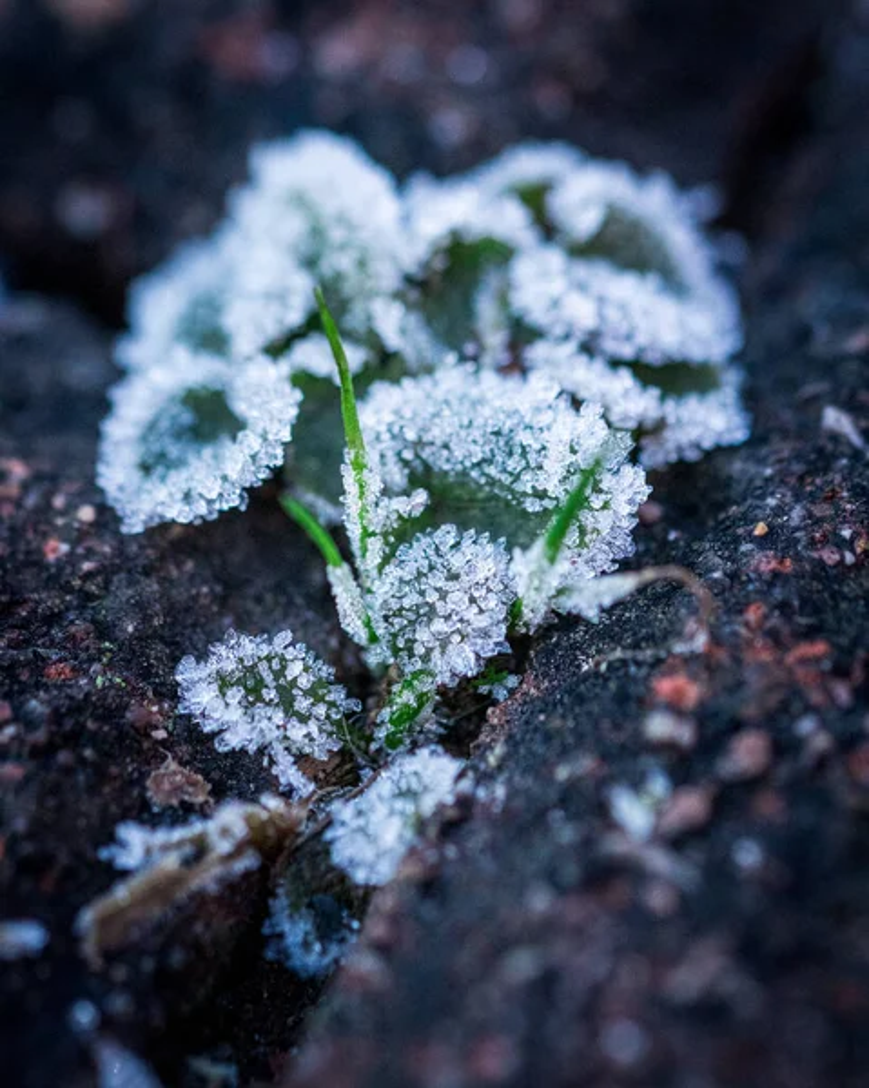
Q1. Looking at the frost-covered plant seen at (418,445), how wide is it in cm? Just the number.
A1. 3.7

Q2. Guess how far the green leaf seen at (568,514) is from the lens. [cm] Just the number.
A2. 7.5

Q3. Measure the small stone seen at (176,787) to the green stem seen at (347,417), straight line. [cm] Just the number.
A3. 2.1

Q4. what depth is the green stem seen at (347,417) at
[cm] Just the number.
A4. 7.8

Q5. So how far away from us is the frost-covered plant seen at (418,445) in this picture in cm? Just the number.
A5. 8.5

